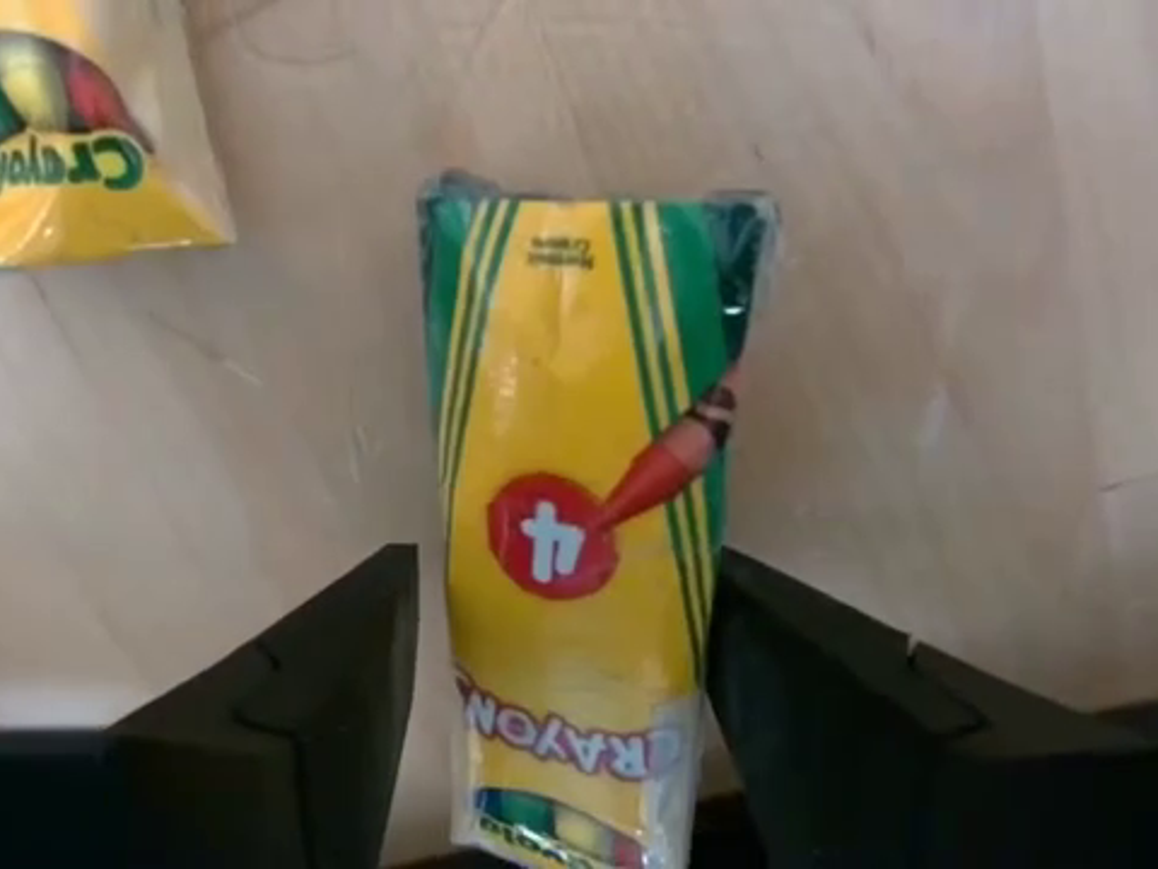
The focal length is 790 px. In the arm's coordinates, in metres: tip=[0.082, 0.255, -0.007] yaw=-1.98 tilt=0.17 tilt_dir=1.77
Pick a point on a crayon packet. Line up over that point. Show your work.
Crayon packet: at (582, 512)
Spot straight below the gripper: (547, 575)
Error right in the image ≈ 0.004 m
Error up in the image ≈ 0.024 m
Image right, in the arm's axes = (cos(yaw), sin(yaw)) = (cos(-1.98), sin(-1.98)) = (-0.398, -0.917)
Image up, in the arm's axes = (-sin(yaw), cos(yaw)) = (0.917, -0.398)
Move = error right × image right + error up × image up = 0.004 × (-0.398, -0.917) + 0.024 × (0.917, -0.398) = (0.020, -0.013) m
New position = tip + move = (0.082, 0.255) + (0.020, -0.013) = (0.102, 0.242) m
Length of the move = √(0.020² + (-0.013)²) = 0.024 m
Lined up before the move (within 0.02 m)? 0.024 ≥ 0.02, so no
